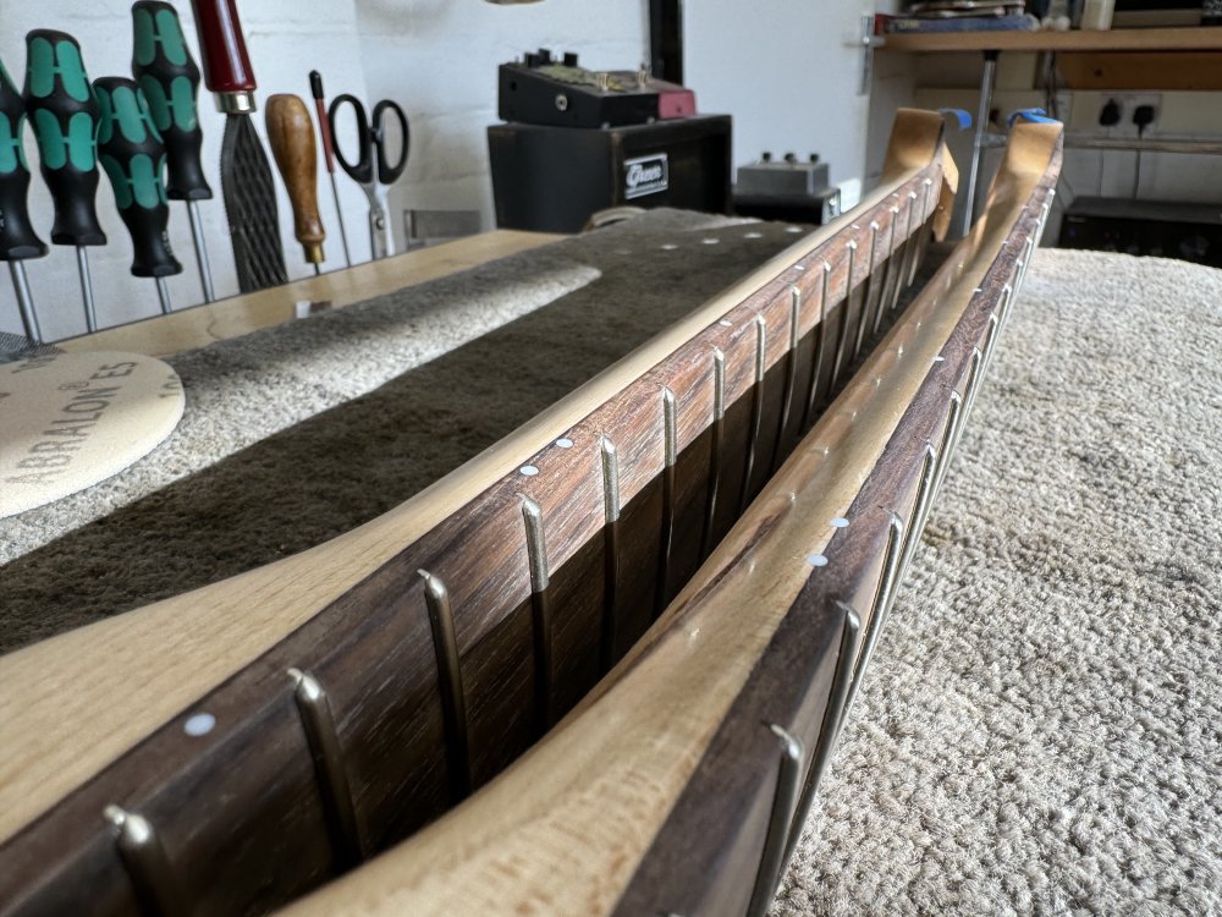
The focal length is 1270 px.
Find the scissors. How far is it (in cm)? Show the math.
Pixel: (372, 165)
Opposite edges: (358, 99), (385, 256)
Size in the image = √((385 − 358)² + (256 − 99)²) = 159 px
Physical size ≈ 10.0 cm
Depth = focal length × physical size / size in the image = 1270 × 10.0 / 159 = 79.9 cm
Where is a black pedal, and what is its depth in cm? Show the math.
Pixel: (585, 94)
Opposite edges: (500, 87), (693, 104)
Size in the image = √((693 − 500)² + (104 − 87)²) = 194 px
Physical size ≈ 15.3 cm
Depth = focal length × physical size / size in the image = 1270 × 15.3 / 194 = 100.2 cm
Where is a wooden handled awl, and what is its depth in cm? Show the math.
Pixel: (297, 169)
Opposite edges: (282, 93), (318, 272)
Size in the image = √((318 − 282)² + (272 − 93)²) = 183 px
Physical size ≈ 9.6 cm
Depth = focal length × physical size / size in the image = 1270 × 9.6 / 183 = 66.6 cm
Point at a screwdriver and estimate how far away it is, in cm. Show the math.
Pixel: (65, 146)
Opposite edges: (48, 31), (94, 329)
Size in the image = √((94 − 48)² + (329 − 31)²) = 302 px
Physical size ≈ 13.5 cm
Depth = focal length × physical size / size in the image = 1270 × 13.5 / 302 = 56.8 cm
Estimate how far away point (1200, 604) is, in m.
0.434
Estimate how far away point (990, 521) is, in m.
0.471
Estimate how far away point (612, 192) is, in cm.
96.8
